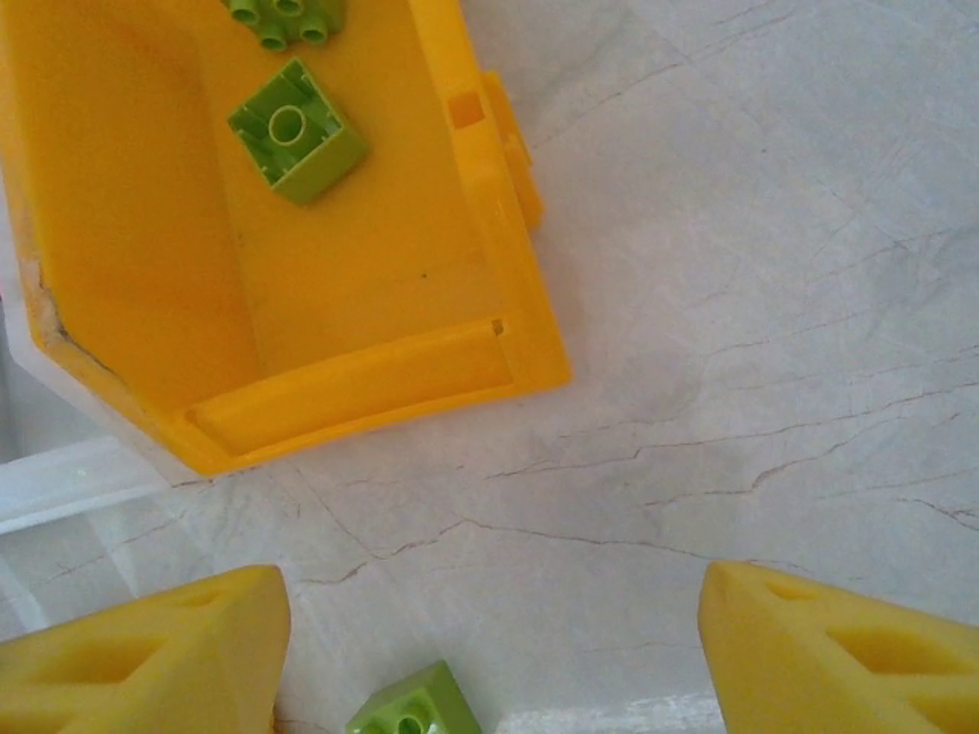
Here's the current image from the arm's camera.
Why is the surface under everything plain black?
It isn't; it's pale grey with brownish veins.

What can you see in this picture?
A yellow-orange plastic bin, some green toy bricks, yellow gripper fingers and a pale marble-patterned surface.

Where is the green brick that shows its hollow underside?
In the yellow-orange bin.

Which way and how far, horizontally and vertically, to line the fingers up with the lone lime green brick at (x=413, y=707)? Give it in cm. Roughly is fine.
2 to the left, 10 down

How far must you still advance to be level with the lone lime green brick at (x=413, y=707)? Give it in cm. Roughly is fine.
5

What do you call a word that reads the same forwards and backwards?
A palindrome.

